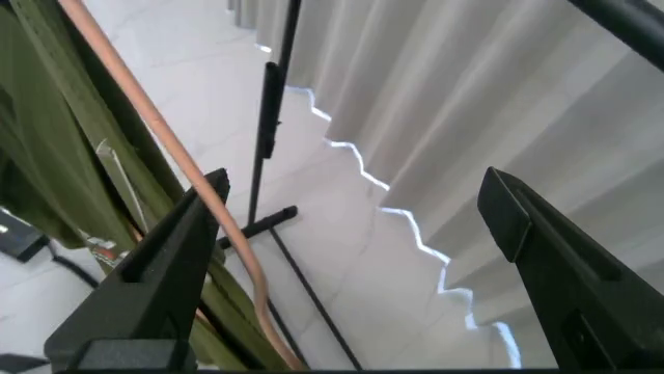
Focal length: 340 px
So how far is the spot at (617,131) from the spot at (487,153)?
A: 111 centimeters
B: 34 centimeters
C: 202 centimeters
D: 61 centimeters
B
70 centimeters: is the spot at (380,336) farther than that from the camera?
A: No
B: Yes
B
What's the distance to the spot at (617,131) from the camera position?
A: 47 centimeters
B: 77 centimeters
B
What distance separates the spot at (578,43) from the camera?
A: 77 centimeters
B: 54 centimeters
A
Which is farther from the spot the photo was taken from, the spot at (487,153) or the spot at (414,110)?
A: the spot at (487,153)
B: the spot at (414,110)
B
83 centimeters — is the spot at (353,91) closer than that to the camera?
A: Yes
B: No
B
